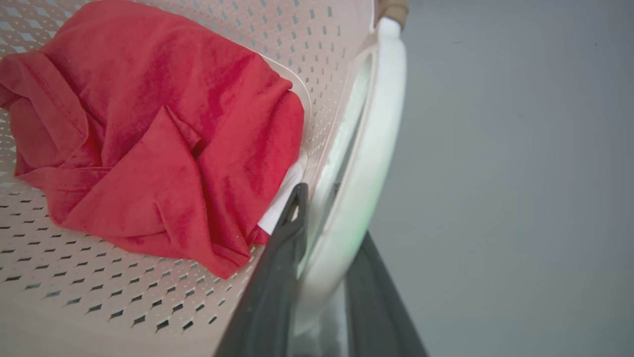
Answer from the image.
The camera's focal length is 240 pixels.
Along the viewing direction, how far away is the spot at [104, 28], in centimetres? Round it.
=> Around 20 centimetres
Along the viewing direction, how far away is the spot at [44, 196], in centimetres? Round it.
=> Around 20 centimetres
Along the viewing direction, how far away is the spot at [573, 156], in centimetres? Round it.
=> Around 42 centimetres
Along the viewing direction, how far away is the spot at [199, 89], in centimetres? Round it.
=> Around 20 centimetres
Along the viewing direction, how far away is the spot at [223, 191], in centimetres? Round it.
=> Around 18 centimetres
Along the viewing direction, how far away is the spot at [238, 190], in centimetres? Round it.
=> Around 19 centimetres
